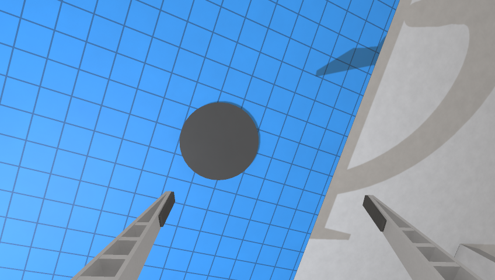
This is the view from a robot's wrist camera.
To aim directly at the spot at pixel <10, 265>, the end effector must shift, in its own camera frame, down.
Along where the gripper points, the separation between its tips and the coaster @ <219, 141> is 18.2 cm.
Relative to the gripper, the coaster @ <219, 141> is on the left.
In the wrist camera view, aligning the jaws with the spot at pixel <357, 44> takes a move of 14.0 cm right and 7.1 cm up.
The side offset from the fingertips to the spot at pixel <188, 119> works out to 8.7 cm left.
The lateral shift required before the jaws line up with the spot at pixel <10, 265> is 29.9 cm left.
